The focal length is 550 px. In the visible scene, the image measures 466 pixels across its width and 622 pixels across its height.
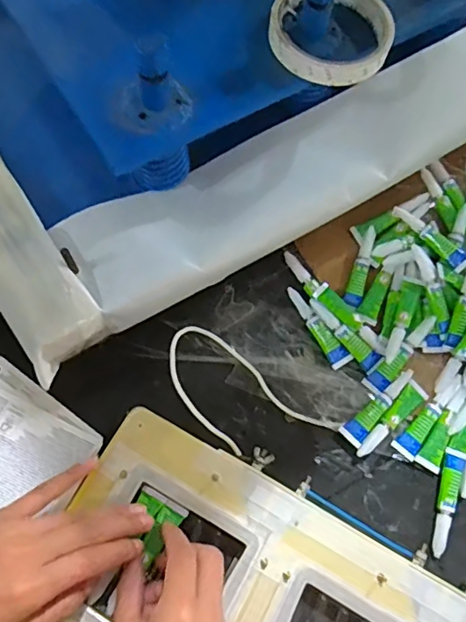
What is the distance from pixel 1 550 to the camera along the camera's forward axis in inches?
12.81

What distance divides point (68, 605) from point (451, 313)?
0.367 metres

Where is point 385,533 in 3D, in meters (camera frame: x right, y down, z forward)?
(0.121, 0.176, 0.431)

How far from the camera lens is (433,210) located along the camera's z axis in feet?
1.740

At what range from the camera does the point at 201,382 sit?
46.0 cm

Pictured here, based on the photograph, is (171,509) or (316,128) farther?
(316,128)

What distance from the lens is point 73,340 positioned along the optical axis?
40.2 centimetres

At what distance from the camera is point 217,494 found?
0.398 metres

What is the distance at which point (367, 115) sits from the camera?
17.45 inches

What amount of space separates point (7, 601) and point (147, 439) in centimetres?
13.5

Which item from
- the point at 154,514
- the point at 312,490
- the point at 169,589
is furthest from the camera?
the point at 312,490

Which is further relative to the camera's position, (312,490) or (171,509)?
(312,490)

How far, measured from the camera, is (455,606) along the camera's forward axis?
1.245ft

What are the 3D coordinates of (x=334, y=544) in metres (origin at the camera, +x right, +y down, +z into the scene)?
(0.073, 0.168, 0.393)

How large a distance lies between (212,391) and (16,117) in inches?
10.99

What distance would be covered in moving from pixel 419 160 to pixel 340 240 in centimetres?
9.5

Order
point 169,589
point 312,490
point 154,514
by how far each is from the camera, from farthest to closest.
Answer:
point 312,490 → point 154,514 → point 169,589

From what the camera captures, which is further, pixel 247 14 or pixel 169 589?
pixel 247 14

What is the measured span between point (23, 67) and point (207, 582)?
43.3 cm

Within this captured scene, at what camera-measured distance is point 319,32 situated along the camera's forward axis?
40.6 cm

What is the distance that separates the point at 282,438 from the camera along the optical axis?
0.452 m

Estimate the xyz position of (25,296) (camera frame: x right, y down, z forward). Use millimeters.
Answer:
(-150, -10, 393)

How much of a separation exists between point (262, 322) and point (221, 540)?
0.185 meters
